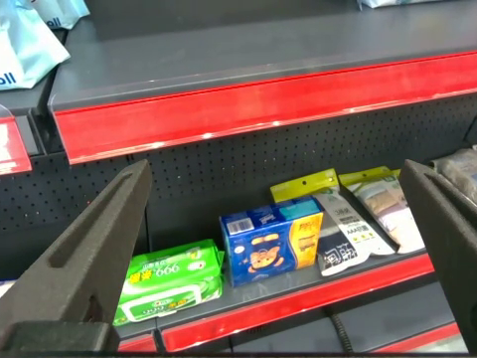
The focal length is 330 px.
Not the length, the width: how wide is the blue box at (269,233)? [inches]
6.2 inches.
